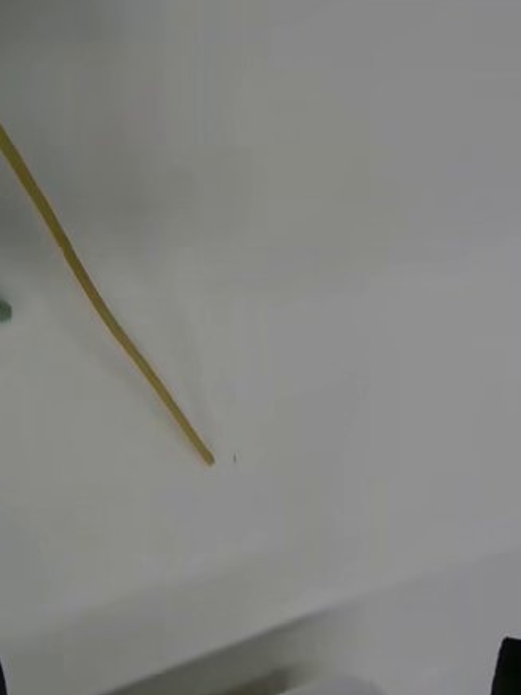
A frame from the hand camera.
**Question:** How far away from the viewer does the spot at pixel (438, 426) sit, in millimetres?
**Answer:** 264 mm.

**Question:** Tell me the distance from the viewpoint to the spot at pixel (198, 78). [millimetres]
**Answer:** 169 mm.

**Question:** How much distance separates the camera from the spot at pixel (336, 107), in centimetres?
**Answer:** 19.0 cm.

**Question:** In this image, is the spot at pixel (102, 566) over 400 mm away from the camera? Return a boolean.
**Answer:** False

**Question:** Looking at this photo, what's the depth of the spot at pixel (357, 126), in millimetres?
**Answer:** 196 mm.

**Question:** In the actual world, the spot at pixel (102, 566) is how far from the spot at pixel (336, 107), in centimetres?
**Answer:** 17.0 cm.

